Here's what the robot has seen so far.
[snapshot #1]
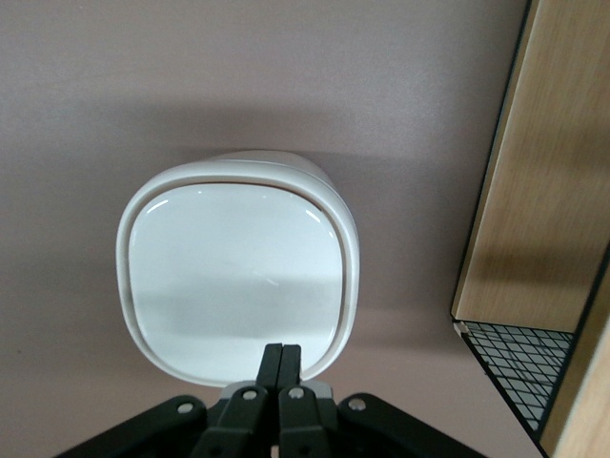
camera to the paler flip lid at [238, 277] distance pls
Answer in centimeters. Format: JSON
{"answer_cm": 19.5}
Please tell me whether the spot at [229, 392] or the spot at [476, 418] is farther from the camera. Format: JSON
{"answer": "spot at [476, 418]"}
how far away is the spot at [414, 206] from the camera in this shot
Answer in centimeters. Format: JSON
{"answer_cm": 32.2}
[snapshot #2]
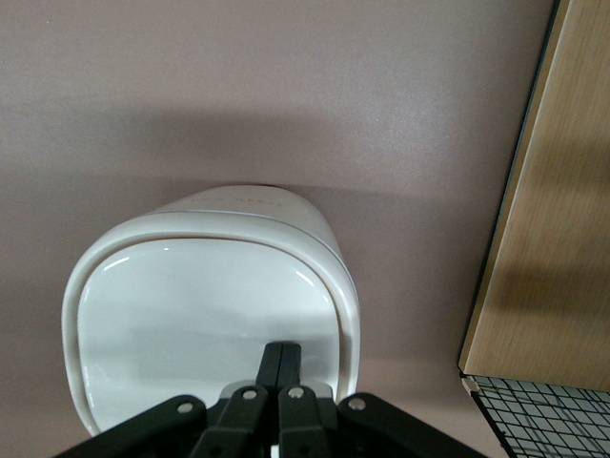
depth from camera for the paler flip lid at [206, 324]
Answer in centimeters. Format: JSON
{"answer_cm": 15.3}
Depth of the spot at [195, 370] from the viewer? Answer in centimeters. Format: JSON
{"answer_cm": 15.9}
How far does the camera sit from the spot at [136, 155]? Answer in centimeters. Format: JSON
{"answer_cm": 27.1}
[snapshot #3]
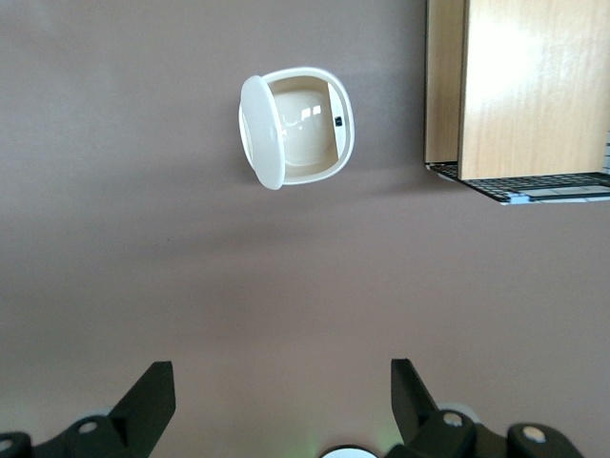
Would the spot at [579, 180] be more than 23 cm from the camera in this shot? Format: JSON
{"answer": true}
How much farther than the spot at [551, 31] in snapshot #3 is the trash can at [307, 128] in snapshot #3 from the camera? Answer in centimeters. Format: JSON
{"answer_cm": 18.6}
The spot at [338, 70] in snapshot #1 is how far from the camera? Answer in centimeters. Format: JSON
{"answer_cm": 29.1}
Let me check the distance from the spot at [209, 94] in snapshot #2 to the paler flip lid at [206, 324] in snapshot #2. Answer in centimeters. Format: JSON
{"answer_cm": 17.5}
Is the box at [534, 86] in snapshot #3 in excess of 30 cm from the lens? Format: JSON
{"answer": true}
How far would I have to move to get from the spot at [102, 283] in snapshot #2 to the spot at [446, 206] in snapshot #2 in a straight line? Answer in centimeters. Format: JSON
{"answer_cm": 23.3}
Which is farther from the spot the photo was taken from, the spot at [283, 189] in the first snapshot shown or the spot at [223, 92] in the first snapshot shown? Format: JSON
{"answer": "spot at [223, 92] in the first snapshot shown"}
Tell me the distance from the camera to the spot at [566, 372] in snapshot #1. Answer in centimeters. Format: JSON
{"answer_cm": 19.1}
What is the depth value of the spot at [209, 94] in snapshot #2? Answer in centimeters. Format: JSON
{"answer_cm": 26.0}
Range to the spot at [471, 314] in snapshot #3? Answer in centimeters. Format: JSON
{"answer_cm": 63.6}
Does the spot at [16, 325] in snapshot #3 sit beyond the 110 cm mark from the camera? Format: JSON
{"answer": false}
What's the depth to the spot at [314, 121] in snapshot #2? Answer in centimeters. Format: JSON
{"answer_cm": 26.5}
